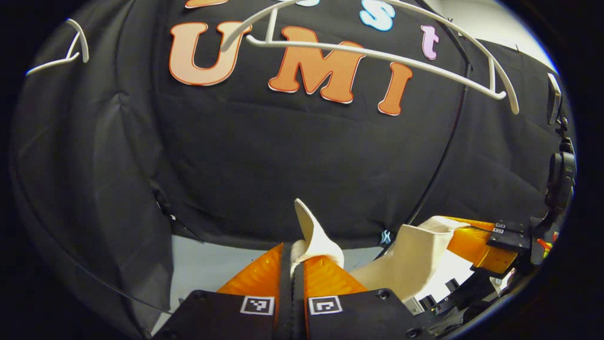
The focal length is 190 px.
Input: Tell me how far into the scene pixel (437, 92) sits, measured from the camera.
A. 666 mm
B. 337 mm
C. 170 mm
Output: A
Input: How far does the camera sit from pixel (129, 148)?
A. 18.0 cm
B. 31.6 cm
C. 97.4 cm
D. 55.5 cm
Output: D
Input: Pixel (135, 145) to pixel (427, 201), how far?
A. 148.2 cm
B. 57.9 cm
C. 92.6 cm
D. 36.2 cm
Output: A
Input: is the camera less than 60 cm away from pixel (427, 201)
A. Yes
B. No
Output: B
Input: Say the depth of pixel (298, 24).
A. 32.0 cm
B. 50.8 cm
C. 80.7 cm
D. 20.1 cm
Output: B
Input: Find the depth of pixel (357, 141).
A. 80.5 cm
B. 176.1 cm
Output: A
